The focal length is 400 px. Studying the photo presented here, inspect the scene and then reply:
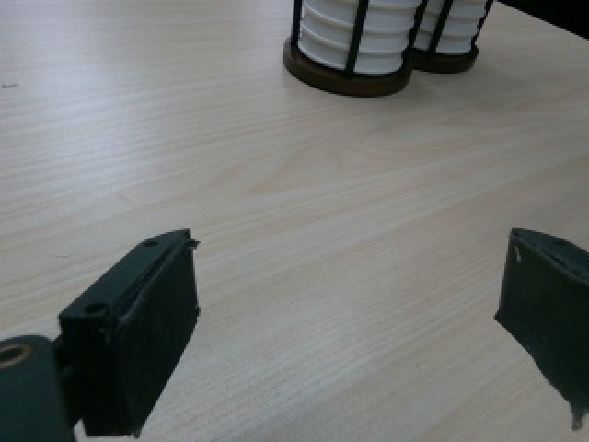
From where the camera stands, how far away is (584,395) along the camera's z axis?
7.0 centimetres

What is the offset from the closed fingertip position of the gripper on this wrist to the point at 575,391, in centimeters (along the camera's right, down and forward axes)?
(3.7, 2.5, -4.1)

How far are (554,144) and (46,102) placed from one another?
0.344 m

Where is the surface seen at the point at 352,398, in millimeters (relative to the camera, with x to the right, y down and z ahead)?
(20, 62, 139)

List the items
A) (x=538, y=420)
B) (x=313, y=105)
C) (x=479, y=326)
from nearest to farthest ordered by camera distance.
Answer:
1. (x=538, y=420)
2. (x=479, y=326)
3. (x=313, y=105)

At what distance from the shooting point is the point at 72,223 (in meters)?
0.183

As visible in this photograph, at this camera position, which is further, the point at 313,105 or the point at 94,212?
the point at 313,105

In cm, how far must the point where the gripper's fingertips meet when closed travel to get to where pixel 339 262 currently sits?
7.1

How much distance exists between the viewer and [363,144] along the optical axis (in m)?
0.254

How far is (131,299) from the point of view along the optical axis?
2.78 inches

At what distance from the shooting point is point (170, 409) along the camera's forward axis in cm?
13.1

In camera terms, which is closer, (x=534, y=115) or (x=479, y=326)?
(x=479, y=326)

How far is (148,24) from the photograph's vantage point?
1.152 ft

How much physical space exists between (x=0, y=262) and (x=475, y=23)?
1.233 ft

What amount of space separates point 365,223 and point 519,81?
0.880 ft

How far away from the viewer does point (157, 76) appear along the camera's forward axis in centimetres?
28.8

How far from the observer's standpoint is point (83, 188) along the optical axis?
0.199 meters

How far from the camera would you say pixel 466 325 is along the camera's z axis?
0.165 meters

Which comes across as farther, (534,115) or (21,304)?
(534,115)

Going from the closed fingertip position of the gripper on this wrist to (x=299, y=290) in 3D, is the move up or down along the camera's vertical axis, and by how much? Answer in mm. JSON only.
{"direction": "down", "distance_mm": 22}

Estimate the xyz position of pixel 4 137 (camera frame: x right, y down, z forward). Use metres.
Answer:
(-0.154, -0.045, 0.221)

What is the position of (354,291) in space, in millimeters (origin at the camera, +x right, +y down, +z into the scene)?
(26, 31, 172)

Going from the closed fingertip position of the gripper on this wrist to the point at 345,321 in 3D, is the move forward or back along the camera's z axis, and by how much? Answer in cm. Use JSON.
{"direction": "forward", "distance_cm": 4.8}

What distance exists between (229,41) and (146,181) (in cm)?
19.5

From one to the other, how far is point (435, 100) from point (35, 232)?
279 mm

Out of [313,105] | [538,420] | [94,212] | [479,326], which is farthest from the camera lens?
[313,105]

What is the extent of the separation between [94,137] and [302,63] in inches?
6.07
